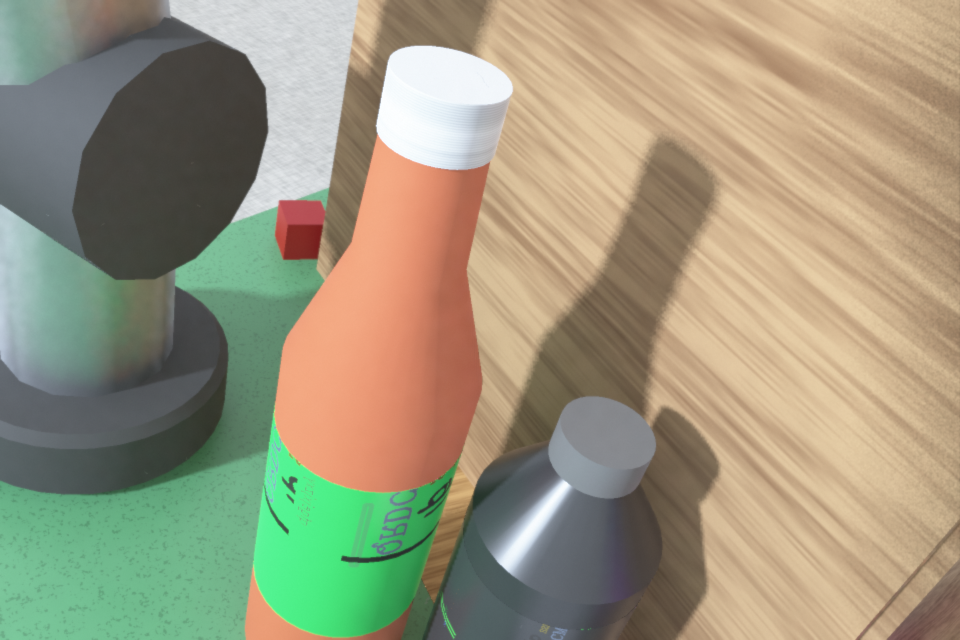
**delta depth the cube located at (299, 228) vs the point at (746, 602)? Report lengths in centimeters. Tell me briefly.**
Something like 22.0 centimeters.

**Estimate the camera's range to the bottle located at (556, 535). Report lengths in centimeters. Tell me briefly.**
Roughly 27.5 centimeters.

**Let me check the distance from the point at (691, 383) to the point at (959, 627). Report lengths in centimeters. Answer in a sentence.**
I get 15.8 centimeters.

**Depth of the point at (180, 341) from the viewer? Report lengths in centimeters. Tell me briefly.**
About 40.7 centimeters.

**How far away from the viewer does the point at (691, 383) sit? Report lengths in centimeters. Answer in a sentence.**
I'd say 30.1 centimeters.

